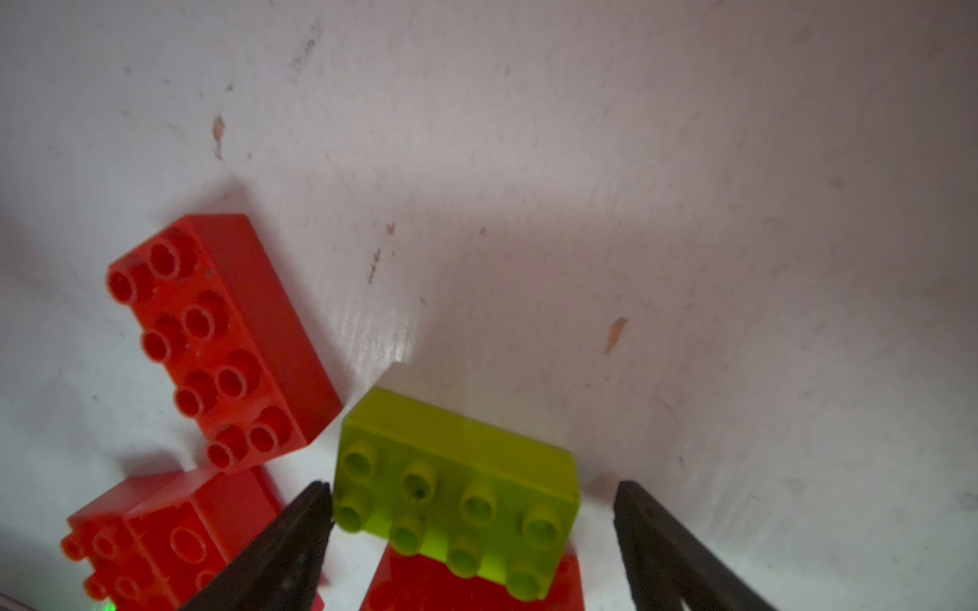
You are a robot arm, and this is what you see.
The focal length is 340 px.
Tell me how long the lime green brick at <446, 484> is, end to end. (Unit: centimeters) Leave out the unit. 6.1
Where along the depth axis is the lime green brick at <446, 484>, counting from the camera? (Unit: centimeters) Leave out the unit. 8.8
Camera-to-studs-up red brick at <198, 285> range? (Unit: centimeters) Leave out the unit. 8.8
